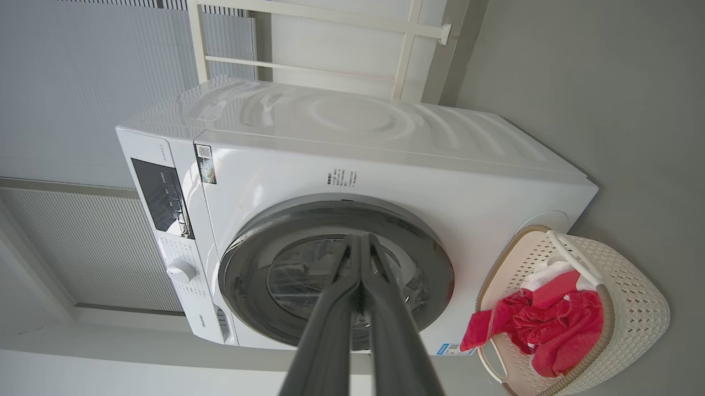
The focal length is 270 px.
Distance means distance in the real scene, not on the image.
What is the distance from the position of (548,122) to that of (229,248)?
756 millimetres

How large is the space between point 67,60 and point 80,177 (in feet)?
2.00

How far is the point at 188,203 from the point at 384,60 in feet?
3.66

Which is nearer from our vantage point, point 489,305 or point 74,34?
point 489,305

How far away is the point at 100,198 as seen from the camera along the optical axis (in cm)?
148.4

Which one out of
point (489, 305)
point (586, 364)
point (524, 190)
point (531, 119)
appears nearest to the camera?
point (586, 364)

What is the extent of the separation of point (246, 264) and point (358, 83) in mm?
1091

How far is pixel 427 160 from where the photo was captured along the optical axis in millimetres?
454

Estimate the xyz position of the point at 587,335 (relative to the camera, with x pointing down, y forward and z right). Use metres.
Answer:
(0.189, 0.419, 0.383)

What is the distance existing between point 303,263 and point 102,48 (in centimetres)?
137.4

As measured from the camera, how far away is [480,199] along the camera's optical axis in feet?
1.55

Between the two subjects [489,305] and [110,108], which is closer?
[489,305]

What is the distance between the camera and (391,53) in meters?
1.21

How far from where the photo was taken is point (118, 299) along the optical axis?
1.90 meters

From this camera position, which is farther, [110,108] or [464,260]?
[110,108]

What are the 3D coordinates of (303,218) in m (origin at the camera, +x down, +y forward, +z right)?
(-0.001, 0.435, -0.077)

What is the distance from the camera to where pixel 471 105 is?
101.0 cm

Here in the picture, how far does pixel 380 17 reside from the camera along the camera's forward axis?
1.10 metres

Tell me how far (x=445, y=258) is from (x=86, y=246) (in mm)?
2187

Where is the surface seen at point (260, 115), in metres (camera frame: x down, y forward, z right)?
(-0.212, 0.548, -0.183)

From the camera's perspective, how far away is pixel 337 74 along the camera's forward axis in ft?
4.09

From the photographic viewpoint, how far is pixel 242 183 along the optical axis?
0.46 metres

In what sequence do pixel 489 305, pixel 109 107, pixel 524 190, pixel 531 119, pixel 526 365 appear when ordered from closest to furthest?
1. pixel 524 190
2. pixel 526 365
3. pixel 489 305
4. pixel 531 119
5. pixel 109 107
